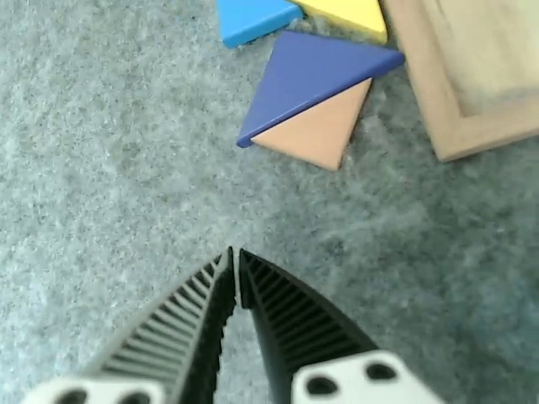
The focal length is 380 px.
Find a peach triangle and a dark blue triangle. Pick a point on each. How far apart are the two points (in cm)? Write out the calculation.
Peach triangle: at (316, 130), depth ≈ 13.6 cm
Dark blue triangle: at (312, 80), depth ≈ 13.7 cm
Difference across the image ≈ 1.8 cm
Depth difference = 13.7 - 13.6 = 0.1 cm
Total distance = sqrt(difference across the image^2 + depth difference^2) = sqrt(1.8^2 + 0.1^2) = 1.8 cm
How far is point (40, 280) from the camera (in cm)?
19.3
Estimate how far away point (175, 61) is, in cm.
17.3
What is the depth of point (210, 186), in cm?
16.0
